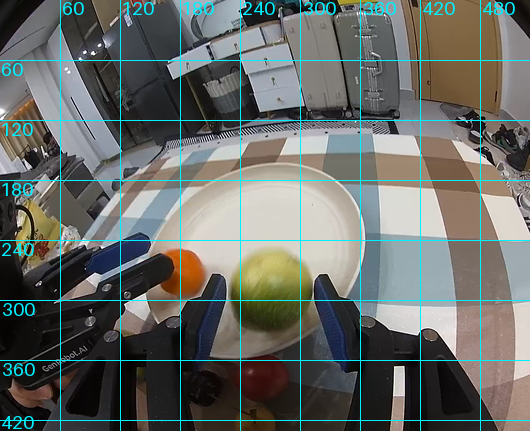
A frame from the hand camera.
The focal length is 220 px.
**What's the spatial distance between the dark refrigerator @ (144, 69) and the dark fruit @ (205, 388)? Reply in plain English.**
The real-world distance between the dark refrigerator @ (144, 69) and the dark fruit @ (205, 388) is approximately 225.4 centimetres.

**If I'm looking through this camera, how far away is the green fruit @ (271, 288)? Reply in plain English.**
The distance from the camera to the green fruit @ (271, 288) is 10.8 centimetres.

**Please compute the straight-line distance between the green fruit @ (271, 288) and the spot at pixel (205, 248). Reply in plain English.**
In the real scene, the green fruit @ (271, 288) and the spot at pixel (205, 248) are separated by 13.8 centimetres, point to point.

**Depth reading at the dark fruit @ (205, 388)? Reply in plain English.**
The camera sees the dark fruit @ (205, 388) at a depth of 11.4 centimetres.

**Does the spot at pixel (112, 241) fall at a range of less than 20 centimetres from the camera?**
no

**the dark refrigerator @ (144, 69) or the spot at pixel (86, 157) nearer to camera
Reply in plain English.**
In the depth comparison of the dark refrigerator @ (144, 69) and the spot at pixel (86, 157), the closer one is the dark refrigerator @ (144, 69).

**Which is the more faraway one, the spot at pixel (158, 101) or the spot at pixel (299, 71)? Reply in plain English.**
Comparing how far the spot at pixel (158, 101) and the spot at pixel (299, 71) are from the camera, the farther is the spot at pixel (158, 101).

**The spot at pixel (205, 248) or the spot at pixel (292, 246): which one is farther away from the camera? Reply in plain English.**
Depth comparison of the spot at pixel (205, 248) and the spot at pixel (292, 246): the farther is the spot at pixel (205, 248).

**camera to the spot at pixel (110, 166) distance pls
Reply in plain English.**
Relative to the camera, the spot at pixel (110, 166) sits at a depth of 260.6 centimetres.

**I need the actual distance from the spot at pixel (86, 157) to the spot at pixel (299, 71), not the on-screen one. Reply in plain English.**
The Euclidean distance from the spot at pixel (86, 157) to the spot at pixel (299, 71) measures 341.4 centimetres.

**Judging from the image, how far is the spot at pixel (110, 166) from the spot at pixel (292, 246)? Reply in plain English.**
Straight-line distance, the spot at pixel (110, 166) to the spot at pixel (292, 246): 339.8 centimetres.

